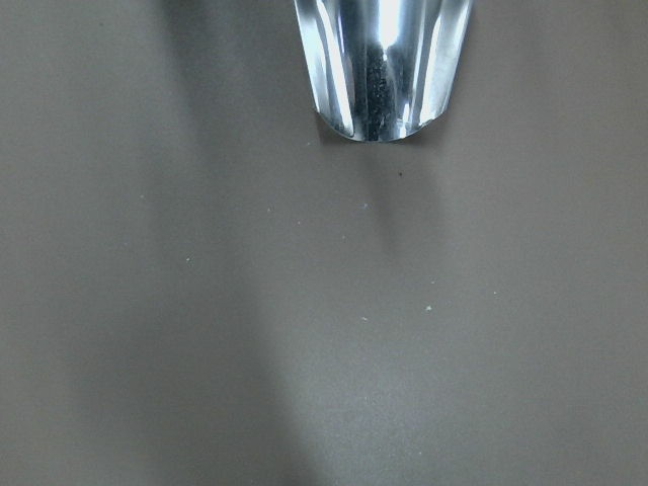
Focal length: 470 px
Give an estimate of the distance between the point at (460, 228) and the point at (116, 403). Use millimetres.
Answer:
Roughly 228 millimetres.
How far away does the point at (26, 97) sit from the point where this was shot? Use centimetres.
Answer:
The depth is 26.5 centimetres.
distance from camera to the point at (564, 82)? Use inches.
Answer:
10.7 inches or so.
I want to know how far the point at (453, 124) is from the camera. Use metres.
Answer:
Close to 0.271 metres.
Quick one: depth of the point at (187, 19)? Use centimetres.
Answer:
Looks like 26.4 centimetres.
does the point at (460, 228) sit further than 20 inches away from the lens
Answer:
no
